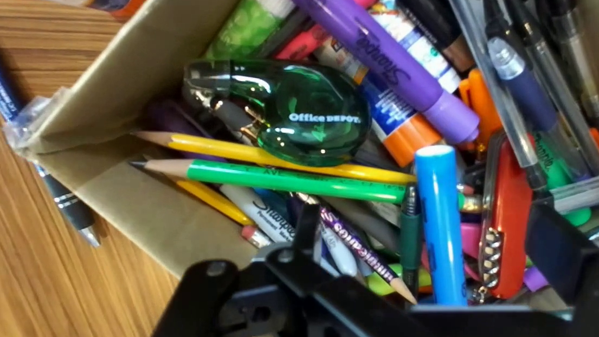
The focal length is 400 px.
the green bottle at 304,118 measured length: 7.2 cm
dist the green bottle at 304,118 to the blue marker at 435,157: 5.8 cm
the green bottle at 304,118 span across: 4.3 cm
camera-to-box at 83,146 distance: 15.1 cm
